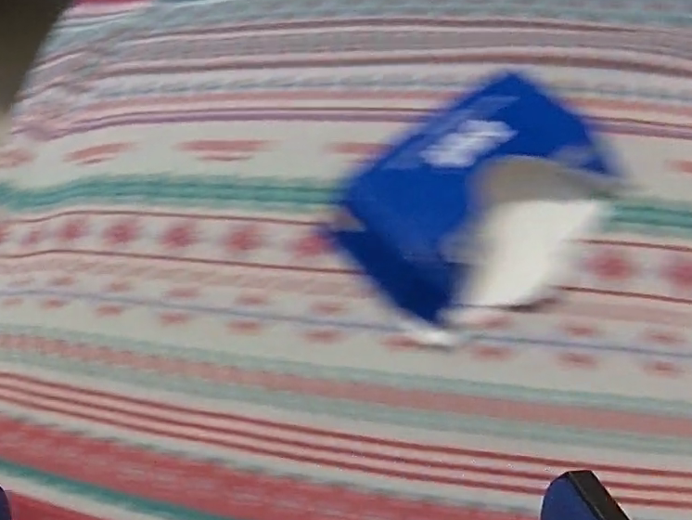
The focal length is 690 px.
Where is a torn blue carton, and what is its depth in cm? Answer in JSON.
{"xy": [472, 213], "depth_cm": 23.0}
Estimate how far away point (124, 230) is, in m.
0.292
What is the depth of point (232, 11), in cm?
35.4
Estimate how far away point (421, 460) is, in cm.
20.9
